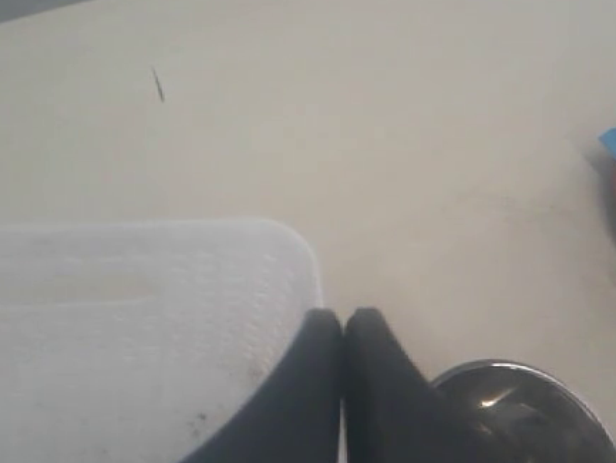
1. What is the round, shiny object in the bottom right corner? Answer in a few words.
A metal bowl or cup
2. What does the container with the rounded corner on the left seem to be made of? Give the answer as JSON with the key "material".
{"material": "plastic"}
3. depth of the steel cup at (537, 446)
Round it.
Approx. 22 centimeters
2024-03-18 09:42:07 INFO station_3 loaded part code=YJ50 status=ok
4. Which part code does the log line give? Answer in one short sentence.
The part code is YJ50.
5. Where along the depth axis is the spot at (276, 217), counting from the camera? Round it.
Approx. 32 centimeters
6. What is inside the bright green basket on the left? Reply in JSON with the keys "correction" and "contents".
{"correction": "The basket on the left is white, not bright green.", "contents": "No objects can be seen in it, only a few dark specks."}
